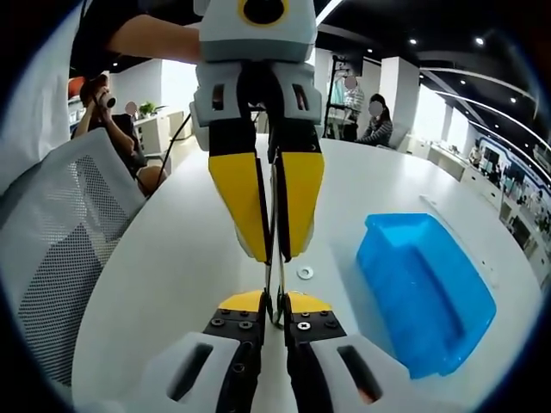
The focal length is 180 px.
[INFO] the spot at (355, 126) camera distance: 2.14 metres
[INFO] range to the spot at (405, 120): 2.99 metres
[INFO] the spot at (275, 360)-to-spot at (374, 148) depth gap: 0.59 metres
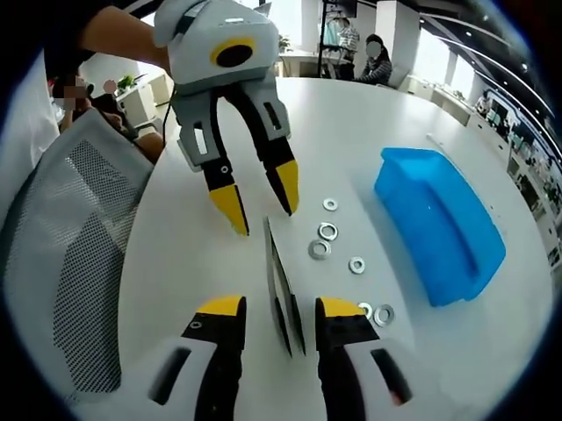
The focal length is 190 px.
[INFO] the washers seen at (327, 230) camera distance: 0.17 metres
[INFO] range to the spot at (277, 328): 0.12 metres
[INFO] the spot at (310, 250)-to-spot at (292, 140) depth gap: 0.11 metres
